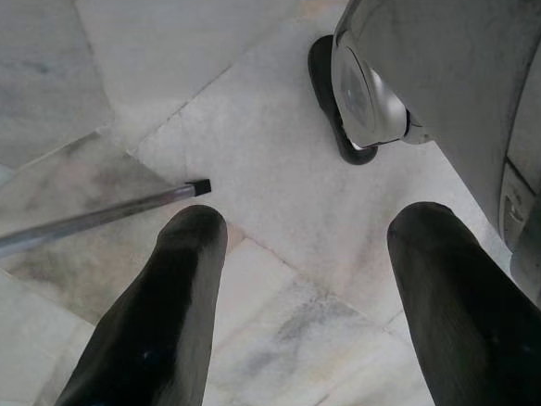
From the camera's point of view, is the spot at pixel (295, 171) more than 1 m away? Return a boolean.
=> False
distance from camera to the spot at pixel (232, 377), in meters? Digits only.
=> 0.666
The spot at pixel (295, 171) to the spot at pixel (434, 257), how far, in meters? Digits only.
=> 0.493
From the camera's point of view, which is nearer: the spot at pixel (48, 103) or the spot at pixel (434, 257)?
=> spot at pixel (434, 257)
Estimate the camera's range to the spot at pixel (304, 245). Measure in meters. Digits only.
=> 0.599
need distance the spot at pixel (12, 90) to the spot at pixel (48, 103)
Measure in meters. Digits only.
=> 0.052
